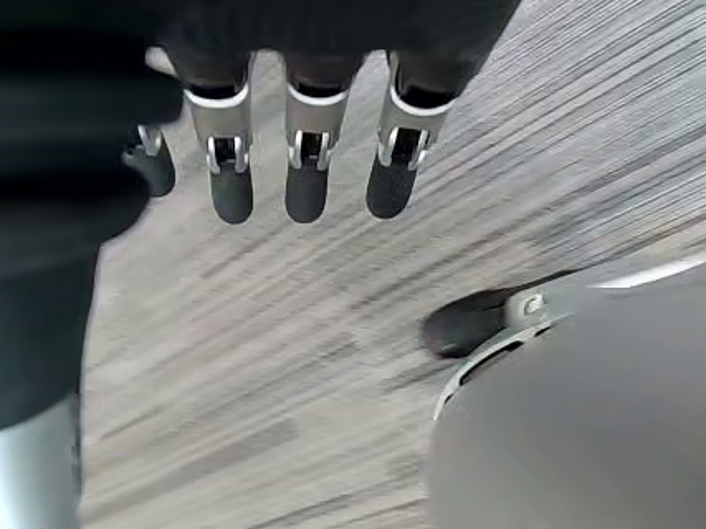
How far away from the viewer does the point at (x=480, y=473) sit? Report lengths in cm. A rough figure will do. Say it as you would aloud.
seventeen centimetres
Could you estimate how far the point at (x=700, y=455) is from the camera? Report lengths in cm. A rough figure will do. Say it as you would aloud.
thirteen centimetres
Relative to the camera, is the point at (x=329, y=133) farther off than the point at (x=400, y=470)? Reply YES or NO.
NO
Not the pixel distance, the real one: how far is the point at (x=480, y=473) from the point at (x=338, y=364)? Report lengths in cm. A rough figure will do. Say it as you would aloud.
forty-six centimetres
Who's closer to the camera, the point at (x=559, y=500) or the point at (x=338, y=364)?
the point at (x=559, y=500)
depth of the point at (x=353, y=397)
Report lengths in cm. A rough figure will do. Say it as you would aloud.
sixty-two centimetres
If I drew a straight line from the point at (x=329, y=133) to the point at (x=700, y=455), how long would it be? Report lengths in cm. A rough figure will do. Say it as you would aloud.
twelve centimetres
